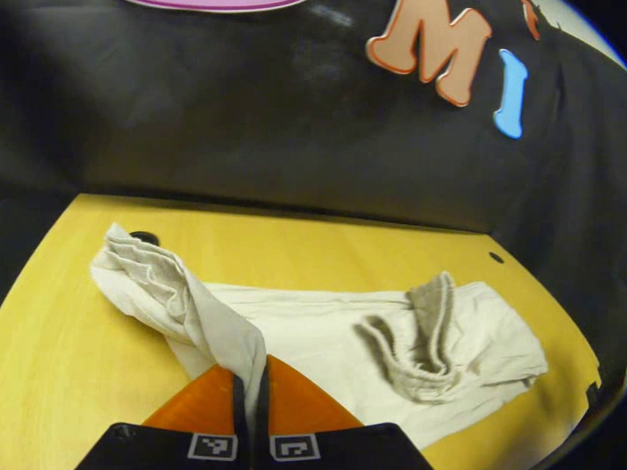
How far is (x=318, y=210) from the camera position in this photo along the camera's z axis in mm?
547

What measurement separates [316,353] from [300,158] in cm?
32.2

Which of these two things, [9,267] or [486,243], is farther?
[486,243]

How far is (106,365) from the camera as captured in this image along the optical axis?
0.18 m

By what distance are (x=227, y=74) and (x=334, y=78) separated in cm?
15.0

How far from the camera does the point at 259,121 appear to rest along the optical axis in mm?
367

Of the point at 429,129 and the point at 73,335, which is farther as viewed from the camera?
the point at 429,129

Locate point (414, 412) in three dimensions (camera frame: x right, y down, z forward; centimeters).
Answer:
(11.3, 19.6, 22.2)

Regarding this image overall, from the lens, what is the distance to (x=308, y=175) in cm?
46.5

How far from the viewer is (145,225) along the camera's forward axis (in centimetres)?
37.7

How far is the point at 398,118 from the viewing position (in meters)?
0.43

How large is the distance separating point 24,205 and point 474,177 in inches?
35.82

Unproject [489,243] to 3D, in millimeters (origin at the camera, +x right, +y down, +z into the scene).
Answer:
(554, 26, 772)

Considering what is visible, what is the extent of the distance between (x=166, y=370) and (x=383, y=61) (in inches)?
20.39

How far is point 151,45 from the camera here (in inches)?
8.93

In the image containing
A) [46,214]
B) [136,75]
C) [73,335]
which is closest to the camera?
[73,335]

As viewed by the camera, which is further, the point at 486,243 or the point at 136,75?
the point at 486,243

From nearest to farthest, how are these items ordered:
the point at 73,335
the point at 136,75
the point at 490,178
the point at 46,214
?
the point at 73,335
the point at 136,75
the point at 46,214
the point at 490,178

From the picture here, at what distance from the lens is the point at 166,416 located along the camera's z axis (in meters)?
0.07

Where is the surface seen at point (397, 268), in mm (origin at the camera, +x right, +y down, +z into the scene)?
(149, 66, 486)

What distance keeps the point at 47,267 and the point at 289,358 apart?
0.32 meters

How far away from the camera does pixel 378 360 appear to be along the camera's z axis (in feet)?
0.88

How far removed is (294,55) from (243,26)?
0.08 m
